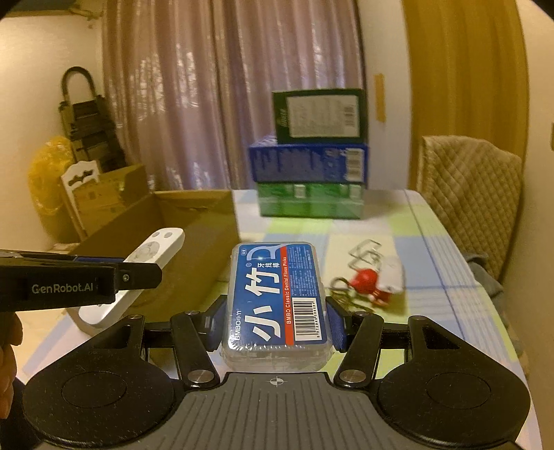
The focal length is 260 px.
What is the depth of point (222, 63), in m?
1.278
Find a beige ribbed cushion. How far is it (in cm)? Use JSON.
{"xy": [470, 181], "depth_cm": 63.2}
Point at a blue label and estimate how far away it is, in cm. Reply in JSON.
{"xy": [276, 300], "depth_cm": 12.4}
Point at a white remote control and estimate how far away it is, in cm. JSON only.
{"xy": [160, 247], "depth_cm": 19.9}
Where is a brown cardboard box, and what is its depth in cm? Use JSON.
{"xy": [103, 200], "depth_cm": 113.3}
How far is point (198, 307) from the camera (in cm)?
41.4
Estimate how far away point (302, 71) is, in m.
1.304
